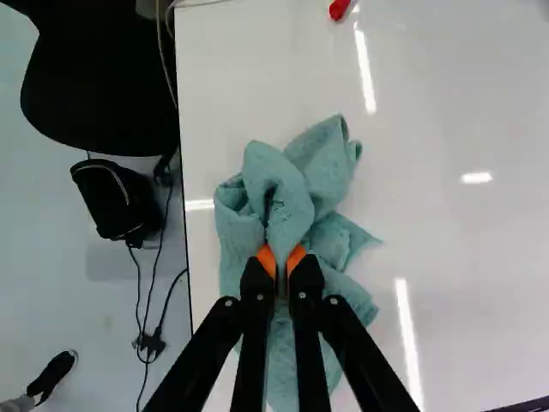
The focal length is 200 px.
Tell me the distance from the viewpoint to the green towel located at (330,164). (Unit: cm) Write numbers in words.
eighteen centimetres
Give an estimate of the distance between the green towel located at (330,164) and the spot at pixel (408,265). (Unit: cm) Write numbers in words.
fourteen centimetres
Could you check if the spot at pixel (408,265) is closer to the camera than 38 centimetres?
yes
